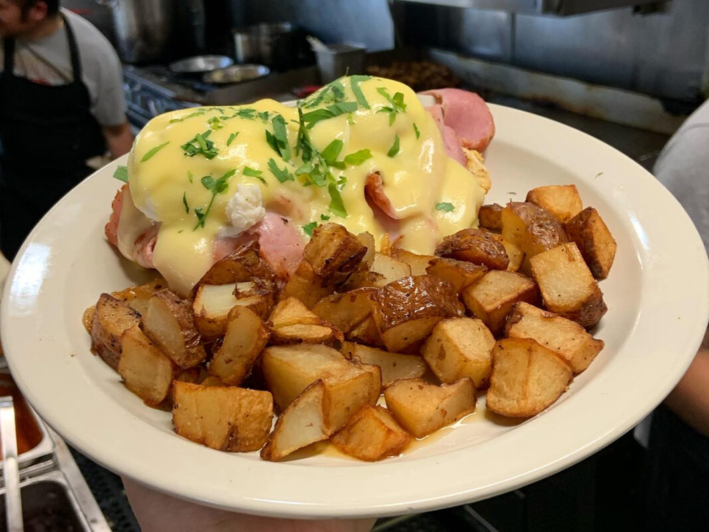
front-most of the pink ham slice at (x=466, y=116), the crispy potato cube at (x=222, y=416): crispy potato cube
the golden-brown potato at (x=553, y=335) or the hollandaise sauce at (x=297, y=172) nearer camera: golden-brown potato
